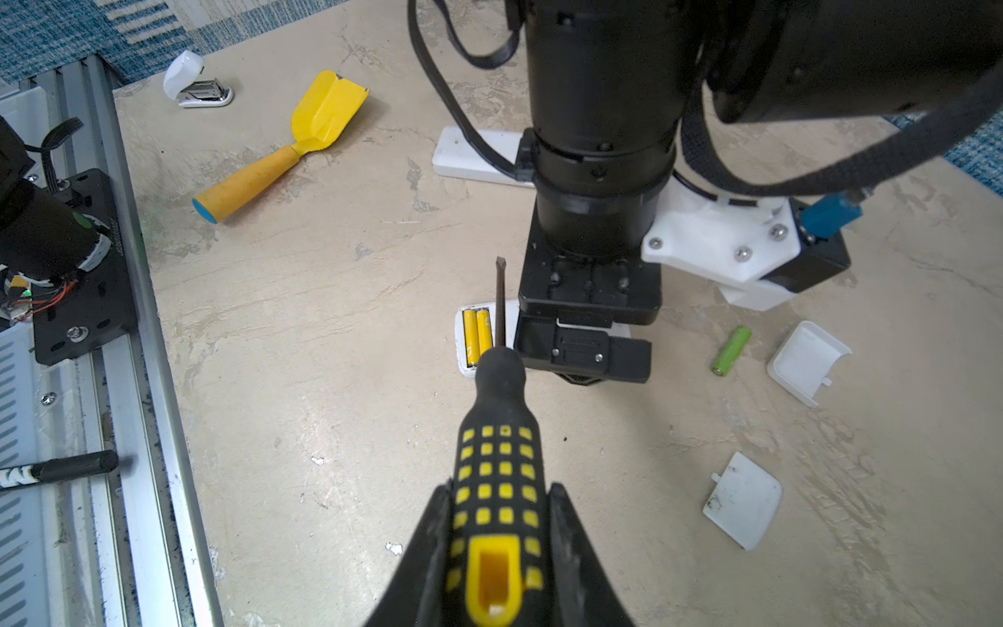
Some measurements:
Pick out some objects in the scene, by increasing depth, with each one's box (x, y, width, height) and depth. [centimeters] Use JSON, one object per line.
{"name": "yellow battery", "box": [463, 309, 18, 58], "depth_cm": 26.8}
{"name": "green battery", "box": [711, 326, 40, 51], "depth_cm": 26.9}
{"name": "yellow battery", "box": [476, 309, 17, 45], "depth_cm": 27.6}
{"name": "yellow toy shovel", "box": [193, 71, 176, 153], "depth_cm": 38.9}

